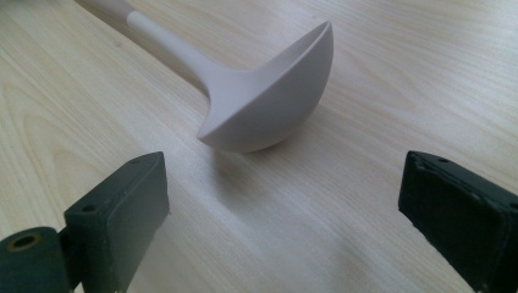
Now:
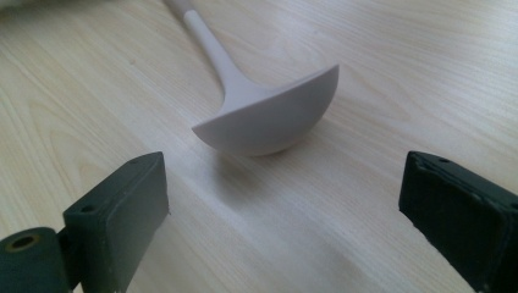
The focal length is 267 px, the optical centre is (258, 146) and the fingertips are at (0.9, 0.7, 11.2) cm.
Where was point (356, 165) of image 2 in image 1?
[356, 156]
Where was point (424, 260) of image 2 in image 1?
[429, 259]
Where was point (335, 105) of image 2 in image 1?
[335, 93]
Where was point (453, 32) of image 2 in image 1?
[460, 19]
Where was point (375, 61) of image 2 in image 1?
[378, 48]
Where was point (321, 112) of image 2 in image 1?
[318, 98]
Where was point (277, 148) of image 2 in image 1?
[274, 140]
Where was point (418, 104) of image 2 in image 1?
[423, 93]
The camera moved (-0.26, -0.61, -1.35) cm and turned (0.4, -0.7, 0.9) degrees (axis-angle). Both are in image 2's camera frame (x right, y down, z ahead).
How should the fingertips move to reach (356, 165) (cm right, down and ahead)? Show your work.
Match in image 1: (356, 156)
Lens distortion: small
Without the rotation = (356, 156) rotated by (-0.4, 0.7, -0.9) degrees = (360, 156)
Parallax in y = 156 - 165 = -9 px, too small to triangulate
Depth by eye: about 16.5 cm
Right of the camera = (x - centre x) * depth / focal length = (356 - 258) * 16.5 / 267 = 6.1 cm
Down from the camera = (y - centre y) * depth / focal length = (165 - 146) * 16.5 / 267 = 1.2 cm
From the fingertips = (right, down, depth) - fingertips = (6.1, 1.2, 16.5) - (0.9, 0.7, 11.2) = (5.2, 0.5, 5.3) cm
If I closed now, would that point be between the fingertips? no
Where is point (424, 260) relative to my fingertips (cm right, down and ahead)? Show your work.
Match in image 1: (429, 259)
Lens distortion: small
Without the rotation = (429, 259) rotated by (-0.4, 0.7, -0.9) degrees = (436, 259)
Parallax in x = 436 - 424 = 12 px
Pixels from centre = 436 - 258 = 178 px
Depth = (focal length * move right - pixels from centre * move ahead) / parallax = (267 * (-0.26) - 178 * (-1.35)) / 12 = (-69.42 - (-240.3)) / 12 = 170.88 / 12 = 14.2 cm
Right of the camera: about 8.9 cm
Down from the camera: about 6.2 cm
From the fingertips = (right, down, depth) - fingertips = (8.9, 6.2, 14.2) - (0.9, 0.7, 11.2) = (8.0, 5.5, 3.0) cm
If I closed now, would that point be between the fingertips? no
